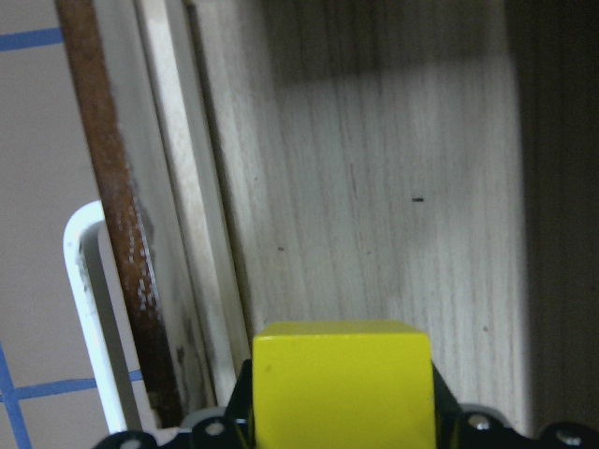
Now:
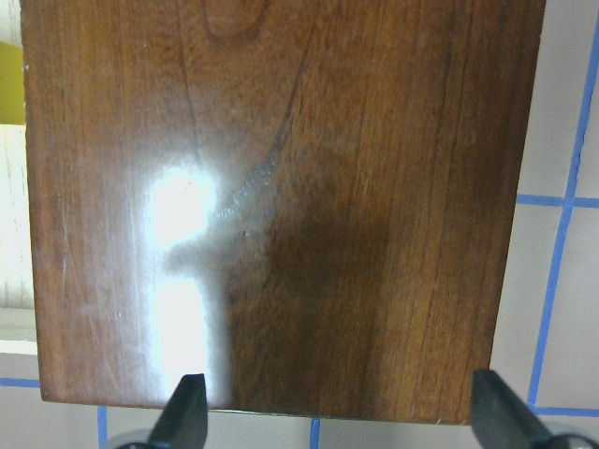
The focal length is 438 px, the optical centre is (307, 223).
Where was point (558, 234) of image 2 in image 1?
out of view
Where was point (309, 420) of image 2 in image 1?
out of view
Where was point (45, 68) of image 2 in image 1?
out of view
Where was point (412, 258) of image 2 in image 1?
out of view
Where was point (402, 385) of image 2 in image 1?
out of view
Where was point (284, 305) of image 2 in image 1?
out of view
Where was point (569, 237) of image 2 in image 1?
out of view
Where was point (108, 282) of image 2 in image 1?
out of view
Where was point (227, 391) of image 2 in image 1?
out of view
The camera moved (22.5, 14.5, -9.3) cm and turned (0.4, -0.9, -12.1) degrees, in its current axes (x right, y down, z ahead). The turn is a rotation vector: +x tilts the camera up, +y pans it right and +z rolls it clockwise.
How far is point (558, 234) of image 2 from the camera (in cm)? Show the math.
Same point in image 1: out of view, so can't triangulate
Estimated depth ≈ 46.3 cm
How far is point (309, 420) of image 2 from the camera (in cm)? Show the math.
Same point in image 1: out of view, so can't triangulate
Estimated depth ≈ 50.8 cm
